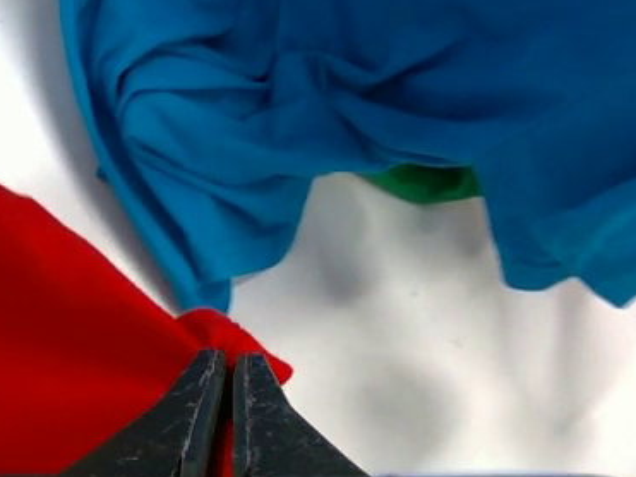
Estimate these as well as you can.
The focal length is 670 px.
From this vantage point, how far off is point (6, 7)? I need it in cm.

34.2 centimeters

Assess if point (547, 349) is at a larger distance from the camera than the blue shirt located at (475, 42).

yes

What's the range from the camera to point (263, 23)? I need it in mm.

399 millimeters

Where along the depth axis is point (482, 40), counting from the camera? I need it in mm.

345 millimeters

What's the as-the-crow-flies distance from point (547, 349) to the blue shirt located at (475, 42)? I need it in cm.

26.5 centimeters

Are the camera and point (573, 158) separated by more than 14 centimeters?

yes

